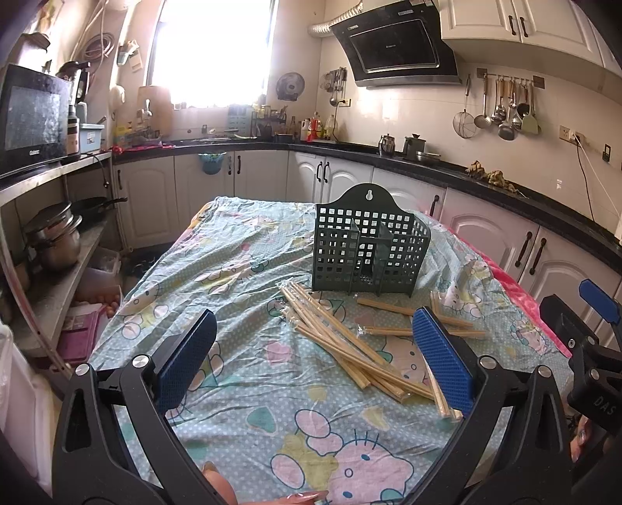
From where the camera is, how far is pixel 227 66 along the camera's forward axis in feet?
5.213

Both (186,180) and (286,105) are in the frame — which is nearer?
(186,180)

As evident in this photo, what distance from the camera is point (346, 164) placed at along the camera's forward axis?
47.58 inches

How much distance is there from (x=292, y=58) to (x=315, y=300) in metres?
2.414

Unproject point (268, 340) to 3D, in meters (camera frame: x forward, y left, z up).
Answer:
(0.270, 0.051, -0.111)

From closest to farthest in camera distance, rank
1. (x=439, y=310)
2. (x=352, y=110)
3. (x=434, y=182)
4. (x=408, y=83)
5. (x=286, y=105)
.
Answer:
(x=439, y=310) < (x=434, y=182) < (x=408, y=83) < (x=352, y=110) < (x=286, y=105)

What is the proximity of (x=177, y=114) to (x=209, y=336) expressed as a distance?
6.975 feet

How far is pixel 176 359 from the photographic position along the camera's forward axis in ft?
0.222

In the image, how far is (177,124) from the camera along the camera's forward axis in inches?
61.99

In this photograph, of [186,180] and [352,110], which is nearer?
[186,180]

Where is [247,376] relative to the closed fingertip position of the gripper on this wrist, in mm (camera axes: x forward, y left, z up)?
(89, 67, -101)

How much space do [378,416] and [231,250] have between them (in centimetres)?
38.2

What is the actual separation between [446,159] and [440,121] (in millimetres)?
250

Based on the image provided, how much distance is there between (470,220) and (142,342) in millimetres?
938

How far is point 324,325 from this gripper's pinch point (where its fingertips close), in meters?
0.182

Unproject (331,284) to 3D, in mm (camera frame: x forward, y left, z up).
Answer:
(368, -32, -56)

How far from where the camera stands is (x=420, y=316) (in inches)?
3.96

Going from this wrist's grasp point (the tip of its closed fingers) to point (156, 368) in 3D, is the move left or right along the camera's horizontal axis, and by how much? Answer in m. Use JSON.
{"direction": "left", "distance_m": 0.051}

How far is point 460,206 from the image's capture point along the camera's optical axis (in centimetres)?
73.5

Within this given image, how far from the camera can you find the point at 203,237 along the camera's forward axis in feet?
1.650

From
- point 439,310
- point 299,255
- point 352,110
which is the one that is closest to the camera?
point 439,310

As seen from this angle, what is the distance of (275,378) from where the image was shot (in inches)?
8.75

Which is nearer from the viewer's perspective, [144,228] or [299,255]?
[299,255]

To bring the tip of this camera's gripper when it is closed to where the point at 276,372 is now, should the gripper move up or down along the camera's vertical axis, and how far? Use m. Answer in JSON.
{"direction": "down", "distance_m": 0.098}

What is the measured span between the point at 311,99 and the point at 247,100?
64.6 cm

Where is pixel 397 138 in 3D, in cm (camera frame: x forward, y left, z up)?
(148.2, -61.1, 76.3)

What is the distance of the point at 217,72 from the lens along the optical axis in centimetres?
157.1
